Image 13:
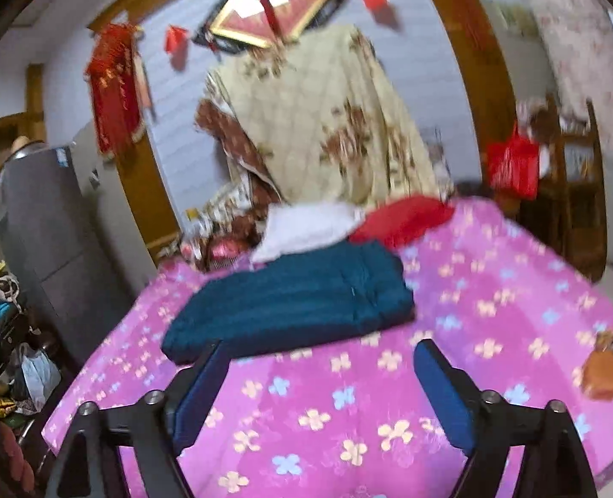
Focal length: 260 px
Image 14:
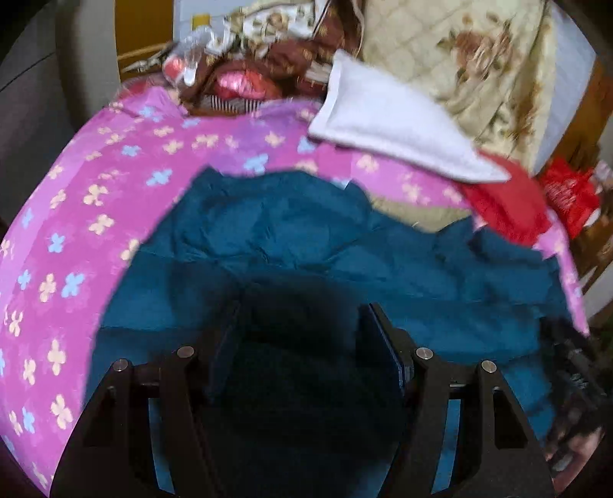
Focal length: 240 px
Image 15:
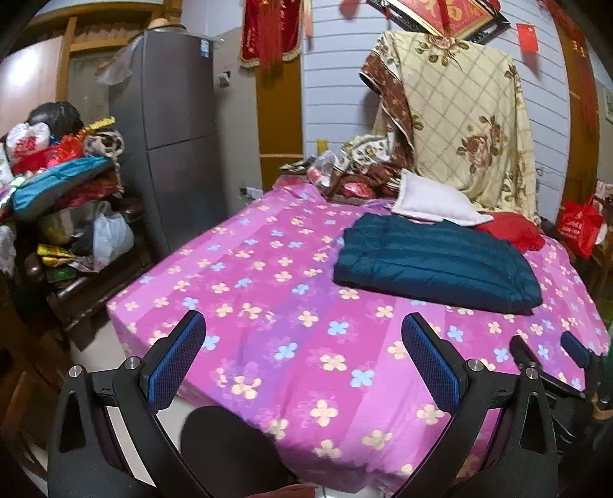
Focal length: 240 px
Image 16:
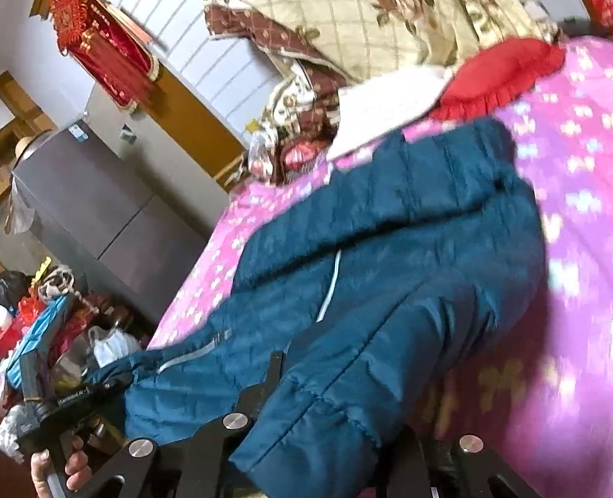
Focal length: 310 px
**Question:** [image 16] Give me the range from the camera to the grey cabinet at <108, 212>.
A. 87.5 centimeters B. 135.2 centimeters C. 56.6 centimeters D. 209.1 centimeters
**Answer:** B. 135.2 centimeters

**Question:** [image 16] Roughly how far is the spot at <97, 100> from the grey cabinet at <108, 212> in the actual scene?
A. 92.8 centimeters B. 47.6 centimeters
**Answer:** A. 92.8 centimeters

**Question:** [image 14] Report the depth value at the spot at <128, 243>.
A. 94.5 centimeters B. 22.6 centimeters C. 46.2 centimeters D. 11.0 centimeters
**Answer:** B. 22.6 centimeters

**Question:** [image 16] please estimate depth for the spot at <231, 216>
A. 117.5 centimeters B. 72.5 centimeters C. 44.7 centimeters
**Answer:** A. 117.5 centimeters

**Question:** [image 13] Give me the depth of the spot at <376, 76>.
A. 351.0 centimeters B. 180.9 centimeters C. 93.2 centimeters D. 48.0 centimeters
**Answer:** C. 93.2 centimeters

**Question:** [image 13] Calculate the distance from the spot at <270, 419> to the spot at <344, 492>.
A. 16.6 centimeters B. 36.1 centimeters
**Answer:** A. 16.6 centimeters

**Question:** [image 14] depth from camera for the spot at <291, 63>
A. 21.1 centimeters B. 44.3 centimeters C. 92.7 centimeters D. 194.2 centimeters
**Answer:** B. 44.3 centimeters

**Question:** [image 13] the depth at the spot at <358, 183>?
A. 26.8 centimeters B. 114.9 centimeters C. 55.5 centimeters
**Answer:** B. 114.9 centimeters

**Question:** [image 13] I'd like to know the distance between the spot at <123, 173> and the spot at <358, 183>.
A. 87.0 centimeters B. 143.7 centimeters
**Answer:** B. 143.7 centimeters

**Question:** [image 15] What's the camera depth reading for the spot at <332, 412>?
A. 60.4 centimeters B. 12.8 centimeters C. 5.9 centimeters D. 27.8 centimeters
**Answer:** D. 27.8 centimeters

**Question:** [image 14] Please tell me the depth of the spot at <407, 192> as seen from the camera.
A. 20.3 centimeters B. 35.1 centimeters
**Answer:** B. 35.1 centimeters

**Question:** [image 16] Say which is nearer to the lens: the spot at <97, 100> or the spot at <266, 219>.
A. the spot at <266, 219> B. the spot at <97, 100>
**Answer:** A. the spot at <266, 219>

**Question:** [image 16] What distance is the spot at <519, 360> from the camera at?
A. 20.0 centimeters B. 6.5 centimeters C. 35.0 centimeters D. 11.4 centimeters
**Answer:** A. 20.0 centimeters

